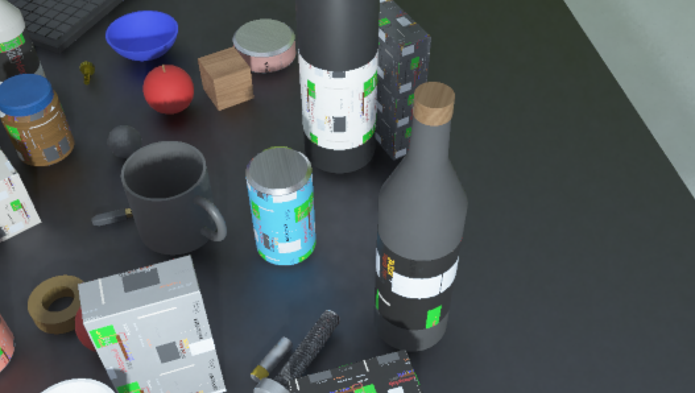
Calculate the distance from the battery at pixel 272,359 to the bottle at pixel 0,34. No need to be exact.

0.54 m

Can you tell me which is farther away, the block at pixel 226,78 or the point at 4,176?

the block at pixel 226,78

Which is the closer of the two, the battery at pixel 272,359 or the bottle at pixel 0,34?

the battery

